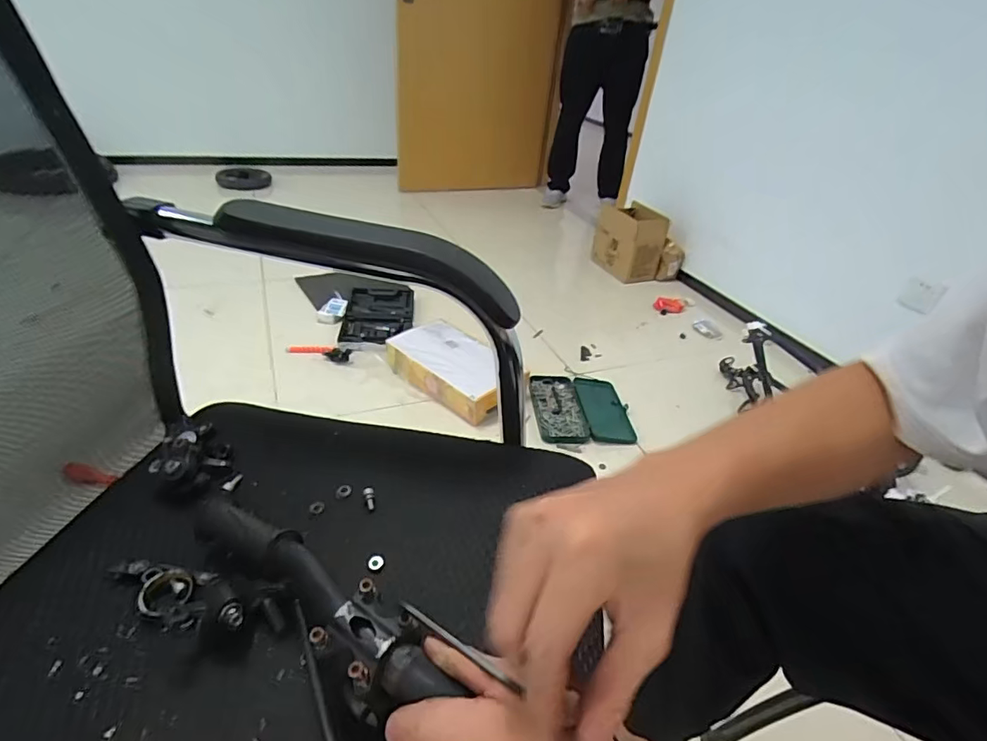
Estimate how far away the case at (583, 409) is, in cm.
132.0
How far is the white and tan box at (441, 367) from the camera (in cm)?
133.8
